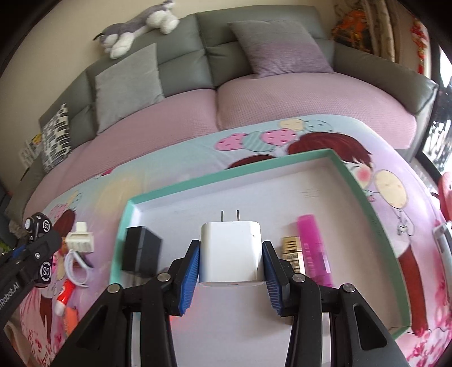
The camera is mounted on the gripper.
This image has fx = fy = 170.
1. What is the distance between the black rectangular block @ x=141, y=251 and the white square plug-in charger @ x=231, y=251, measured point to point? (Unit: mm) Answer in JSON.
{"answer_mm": 107}
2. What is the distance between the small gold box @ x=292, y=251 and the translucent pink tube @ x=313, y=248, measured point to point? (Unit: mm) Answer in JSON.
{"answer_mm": 26}
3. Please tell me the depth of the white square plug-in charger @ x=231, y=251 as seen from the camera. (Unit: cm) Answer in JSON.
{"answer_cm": 10.5}
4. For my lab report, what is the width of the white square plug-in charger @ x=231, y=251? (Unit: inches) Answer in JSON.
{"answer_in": 1.5}
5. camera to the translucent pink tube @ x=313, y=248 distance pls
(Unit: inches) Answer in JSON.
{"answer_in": 5.8}
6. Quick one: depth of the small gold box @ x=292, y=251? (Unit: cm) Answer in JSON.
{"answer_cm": 14.0}
